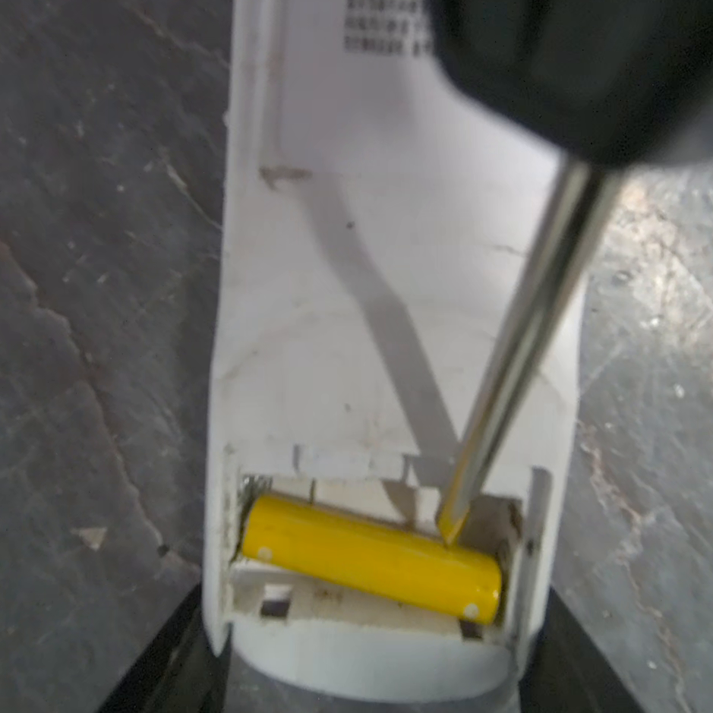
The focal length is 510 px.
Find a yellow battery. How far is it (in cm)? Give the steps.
Location: (333, 547)
Endpoints: (247, 522), (500, 594)
Size in pixels = sqrt((500 - 247)**2 + (594 - 522)**2) = 263 px
Real size ~ 4.3 cm
Depth = focal length * real size / size in pixels = 510 * 4.3 / 263 = 8.3 cm
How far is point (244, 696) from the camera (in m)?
0.10
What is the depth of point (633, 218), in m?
0.09
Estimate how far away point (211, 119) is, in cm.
8.8
